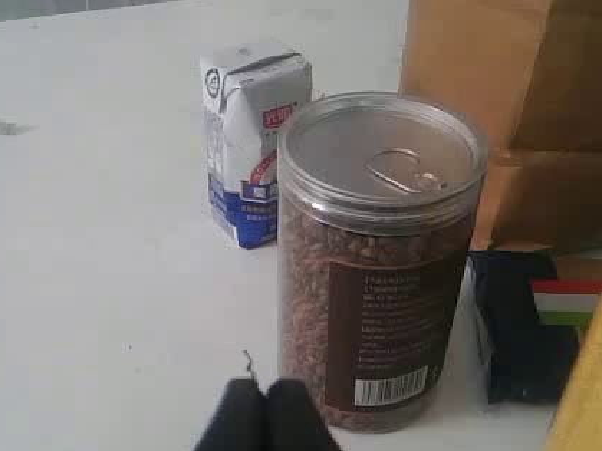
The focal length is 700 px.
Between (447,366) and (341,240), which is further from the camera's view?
(447,366)

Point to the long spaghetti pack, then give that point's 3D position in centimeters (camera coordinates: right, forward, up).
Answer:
[525, 338], at (9.7, 31.6, -4.9)

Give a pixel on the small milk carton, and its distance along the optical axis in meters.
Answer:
[252,137], 0.352 meters

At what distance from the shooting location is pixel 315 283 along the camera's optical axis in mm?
257

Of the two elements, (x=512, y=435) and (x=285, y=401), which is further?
(x=512, y=435)

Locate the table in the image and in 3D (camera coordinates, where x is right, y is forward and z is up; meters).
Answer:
(16, 332), at (-0.140, 0.341, -0.053)

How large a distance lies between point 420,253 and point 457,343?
0.388 ft

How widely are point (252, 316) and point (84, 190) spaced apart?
157 millimetres

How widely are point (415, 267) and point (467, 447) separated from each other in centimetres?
9.8

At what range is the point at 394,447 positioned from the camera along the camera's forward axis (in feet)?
0.968

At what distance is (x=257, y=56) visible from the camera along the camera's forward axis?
0.354 metres

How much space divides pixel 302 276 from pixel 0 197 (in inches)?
10.12

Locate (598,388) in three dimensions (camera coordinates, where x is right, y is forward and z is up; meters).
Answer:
(0.090, 0.221, -0.050)

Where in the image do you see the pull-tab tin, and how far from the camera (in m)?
(381,266), 0.242 m

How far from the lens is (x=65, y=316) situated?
35.0 centimetres

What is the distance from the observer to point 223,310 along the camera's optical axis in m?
0.357

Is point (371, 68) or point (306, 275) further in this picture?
point (371, 68)

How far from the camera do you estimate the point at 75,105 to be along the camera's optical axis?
1.729 feet

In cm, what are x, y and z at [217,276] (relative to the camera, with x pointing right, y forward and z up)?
(-4.5, 37.9, -2.8)

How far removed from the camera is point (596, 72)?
0.315m

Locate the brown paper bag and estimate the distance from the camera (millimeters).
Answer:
(575, 72), 314 millimeters

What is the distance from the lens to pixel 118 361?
12.90 inches
